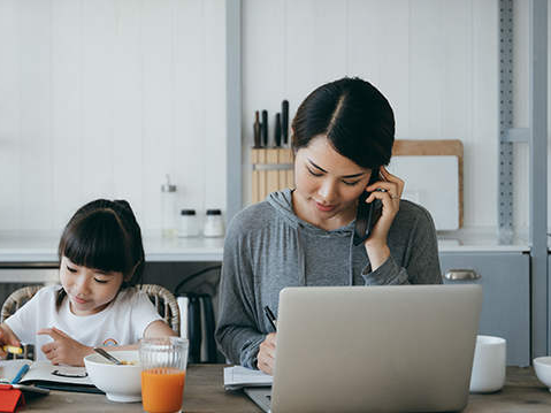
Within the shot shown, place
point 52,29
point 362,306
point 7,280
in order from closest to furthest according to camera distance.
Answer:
1. point 362,306
2. point 7,280
3. point 52,29

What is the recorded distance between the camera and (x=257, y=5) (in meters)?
3.01

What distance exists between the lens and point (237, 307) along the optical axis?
5.50 ft

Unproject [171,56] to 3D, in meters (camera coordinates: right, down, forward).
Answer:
(-0.42, -0.61, 3.02)

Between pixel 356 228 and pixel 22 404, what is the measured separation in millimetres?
792

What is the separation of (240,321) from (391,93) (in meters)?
1.66

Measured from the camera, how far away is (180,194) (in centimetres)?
305

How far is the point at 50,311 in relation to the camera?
5.87 feet

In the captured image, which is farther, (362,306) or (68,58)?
(68,58)

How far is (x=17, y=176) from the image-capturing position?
301 centimetres

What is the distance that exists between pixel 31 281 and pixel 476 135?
183cm

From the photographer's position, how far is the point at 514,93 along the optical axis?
3.08 m

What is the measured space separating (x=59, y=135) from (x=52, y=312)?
4.55ft

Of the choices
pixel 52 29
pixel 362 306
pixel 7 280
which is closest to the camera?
pixel 362 306

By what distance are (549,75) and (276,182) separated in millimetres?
1194

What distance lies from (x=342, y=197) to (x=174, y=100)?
1.57 metres

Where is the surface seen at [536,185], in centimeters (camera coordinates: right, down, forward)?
(90, -7, 267)

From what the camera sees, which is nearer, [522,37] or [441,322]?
[441,322]

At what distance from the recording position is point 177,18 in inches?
118

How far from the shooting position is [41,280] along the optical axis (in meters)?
2.51

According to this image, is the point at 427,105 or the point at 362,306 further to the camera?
the point at 427,105

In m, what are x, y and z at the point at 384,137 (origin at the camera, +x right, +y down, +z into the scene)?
(0.23, -0.15, 1.61)

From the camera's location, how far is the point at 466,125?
3092mm
